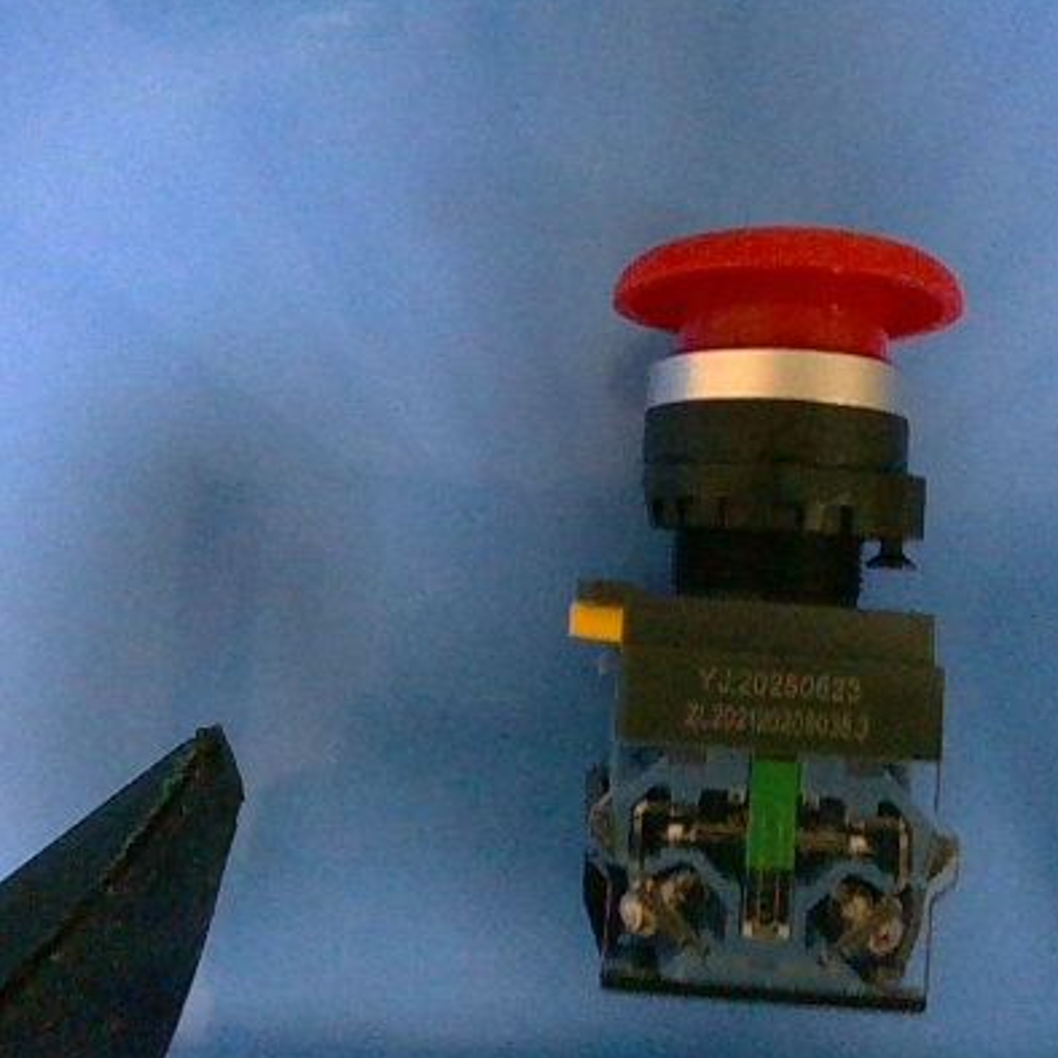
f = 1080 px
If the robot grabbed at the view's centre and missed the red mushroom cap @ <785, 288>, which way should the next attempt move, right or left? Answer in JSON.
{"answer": "right"}
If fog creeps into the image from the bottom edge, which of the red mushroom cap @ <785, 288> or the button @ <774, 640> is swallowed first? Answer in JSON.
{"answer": "the button"}
